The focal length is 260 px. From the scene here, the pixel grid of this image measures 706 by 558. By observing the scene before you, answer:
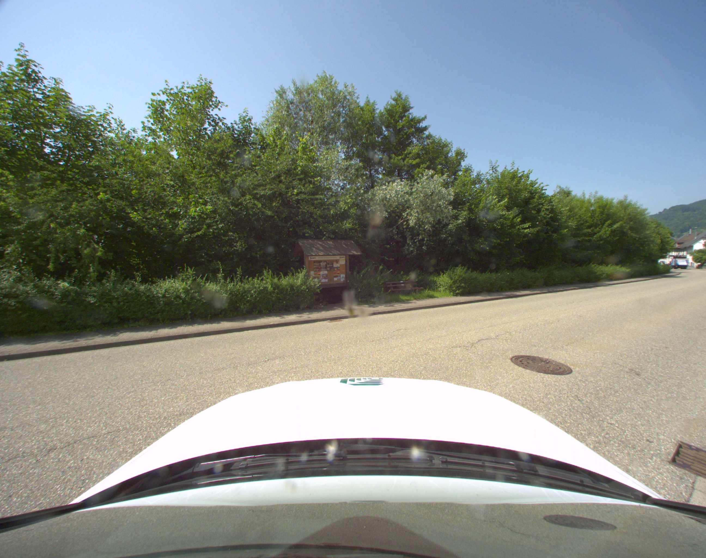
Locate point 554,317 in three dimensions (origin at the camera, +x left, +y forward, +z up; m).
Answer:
(-5.87, 7.87, -1.17)

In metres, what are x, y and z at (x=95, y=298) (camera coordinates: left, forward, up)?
(6.36, 6.40, -0.51)

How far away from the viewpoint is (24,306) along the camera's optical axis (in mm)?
5801

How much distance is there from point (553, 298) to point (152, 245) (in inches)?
666

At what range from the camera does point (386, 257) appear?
647 inches

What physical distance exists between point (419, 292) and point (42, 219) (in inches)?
567

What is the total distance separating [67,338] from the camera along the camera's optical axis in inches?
229

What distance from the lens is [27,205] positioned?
5999 millimetres

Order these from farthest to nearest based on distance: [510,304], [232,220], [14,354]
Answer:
[510,304], [232,220], [14,354]

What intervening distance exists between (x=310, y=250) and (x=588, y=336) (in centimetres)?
851

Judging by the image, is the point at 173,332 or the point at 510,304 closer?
the point at 173,332

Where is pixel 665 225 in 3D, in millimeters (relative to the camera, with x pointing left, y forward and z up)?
(-62203, 53465, 10413)

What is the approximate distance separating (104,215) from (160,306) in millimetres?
2929

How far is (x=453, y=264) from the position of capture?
56.7 feet

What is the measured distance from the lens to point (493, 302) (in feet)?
39.7

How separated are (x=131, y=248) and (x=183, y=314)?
3.38m

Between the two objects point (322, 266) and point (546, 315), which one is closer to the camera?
point (546, 315)

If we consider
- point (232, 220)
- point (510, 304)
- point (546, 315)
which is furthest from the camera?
point (510, 304)

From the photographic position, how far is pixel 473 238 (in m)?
16.1

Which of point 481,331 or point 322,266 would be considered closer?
point 481,331

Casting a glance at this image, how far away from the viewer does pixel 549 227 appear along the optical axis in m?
19.5

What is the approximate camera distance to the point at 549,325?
22.4 feet

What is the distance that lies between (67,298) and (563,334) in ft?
37.7
